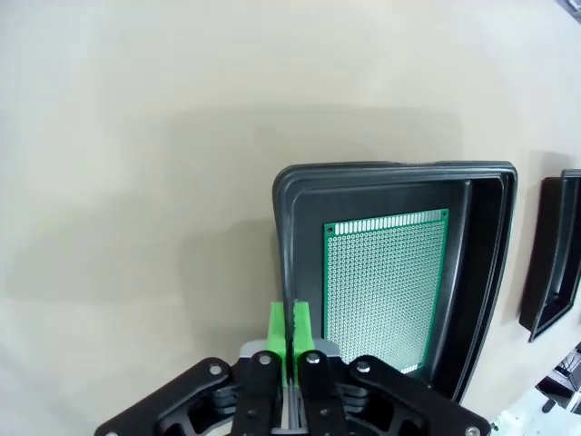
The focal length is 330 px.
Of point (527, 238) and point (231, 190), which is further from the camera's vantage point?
point (527, 238)

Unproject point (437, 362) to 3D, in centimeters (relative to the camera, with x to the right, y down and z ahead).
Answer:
(9.9, 9.5, 19.1)

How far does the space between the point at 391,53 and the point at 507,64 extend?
0.425ft

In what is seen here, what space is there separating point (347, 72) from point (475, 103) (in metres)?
0.111

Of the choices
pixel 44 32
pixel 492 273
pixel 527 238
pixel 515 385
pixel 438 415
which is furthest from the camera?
pixel 515 385

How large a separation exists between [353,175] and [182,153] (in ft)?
0.276

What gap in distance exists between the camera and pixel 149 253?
15.4cm

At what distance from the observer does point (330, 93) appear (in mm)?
166

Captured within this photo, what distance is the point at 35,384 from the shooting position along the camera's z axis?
5.62 inches

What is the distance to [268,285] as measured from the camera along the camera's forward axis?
0.181 metres

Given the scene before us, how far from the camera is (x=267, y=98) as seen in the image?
155mm

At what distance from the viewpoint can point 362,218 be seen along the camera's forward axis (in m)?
0.148

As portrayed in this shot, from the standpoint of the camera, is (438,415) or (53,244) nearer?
(438,415)

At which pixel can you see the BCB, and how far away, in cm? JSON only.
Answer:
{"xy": [380, 281], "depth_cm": 16.1}

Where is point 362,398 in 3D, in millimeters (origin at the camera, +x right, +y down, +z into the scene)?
(24, 58, 95)

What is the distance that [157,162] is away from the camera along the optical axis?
145 mm

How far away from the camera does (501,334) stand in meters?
0.294

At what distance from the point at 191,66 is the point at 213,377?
13.3 cm
